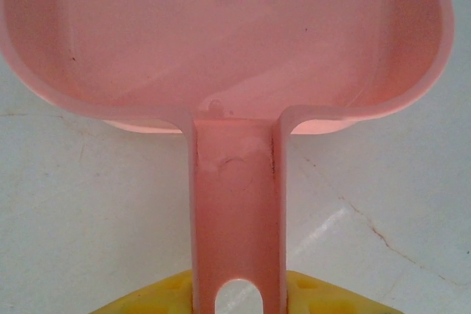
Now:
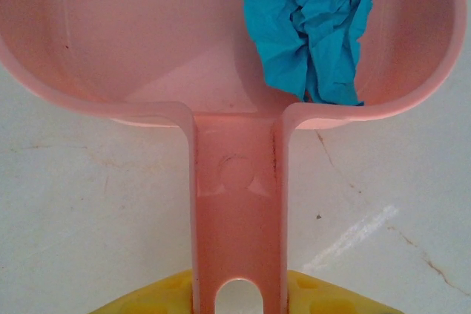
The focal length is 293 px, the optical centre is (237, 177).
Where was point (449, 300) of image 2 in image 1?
[390, 261]
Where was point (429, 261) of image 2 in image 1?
[373, 228]
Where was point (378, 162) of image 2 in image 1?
[330, 140]
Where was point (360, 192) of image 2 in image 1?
[315, 166]
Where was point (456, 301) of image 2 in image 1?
[395, 262]
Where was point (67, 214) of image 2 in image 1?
[42, 180]
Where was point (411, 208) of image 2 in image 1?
[358, 181]
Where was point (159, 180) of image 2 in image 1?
[133, 149]
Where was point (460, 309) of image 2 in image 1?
[399, 269]
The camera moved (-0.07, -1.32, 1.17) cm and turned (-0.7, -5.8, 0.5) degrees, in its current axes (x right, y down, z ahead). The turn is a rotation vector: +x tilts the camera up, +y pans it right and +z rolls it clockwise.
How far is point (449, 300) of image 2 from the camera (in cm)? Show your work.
In image 1: (390, 261)
Lens distortion: small
Without the rotation = (390, 261) rotated by (0.7, 5.8, -0.5) degrees = (430, 261)
Disparity in y = 261 - 300 = -39 px
Pixels from centre = 261 - 177 = 84 px
Depth = (focal length * move down - pixels from centre * move ahead) / disparity = (293 * (-1.32) - 84 * 1.17) / (-39) = (-386.76 - 98.28) / (-39) = -485.04 / (-39) = 12.4 cm
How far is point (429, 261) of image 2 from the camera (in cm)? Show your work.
In image 1: (373, 228)
Lens distortion: small
Without the rotation = (373, 228) rotated by (0.7, 5.8, -0.5) degrees = (411, 226)
Disparity in y = 226 - 261 = -35 px
Pixels from centre = 226 - 177 = 49 px
Depth = (focal length * move down - pixels from centre * move ahead) / disparity = (293 * (-1.32) - 49 * 1.17) / (-35) = (-386.76 - 57.33) / (-35) = -444.09 / (-35) = 12.7 cm
